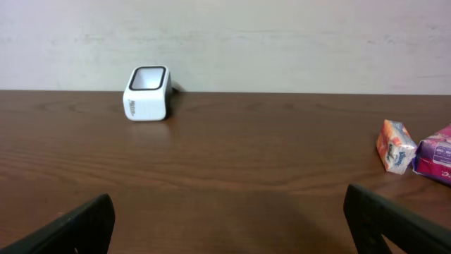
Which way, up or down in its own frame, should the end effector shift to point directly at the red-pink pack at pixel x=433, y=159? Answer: It's down.
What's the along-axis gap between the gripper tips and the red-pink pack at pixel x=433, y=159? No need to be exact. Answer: Around 20 cm to go.
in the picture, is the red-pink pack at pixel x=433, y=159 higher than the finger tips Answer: Yes.
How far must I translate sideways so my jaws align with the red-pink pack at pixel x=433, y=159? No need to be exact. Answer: Probably 29 cm right.
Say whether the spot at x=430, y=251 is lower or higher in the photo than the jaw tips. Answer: The spot at x=430, y=251 is lower in the photo.
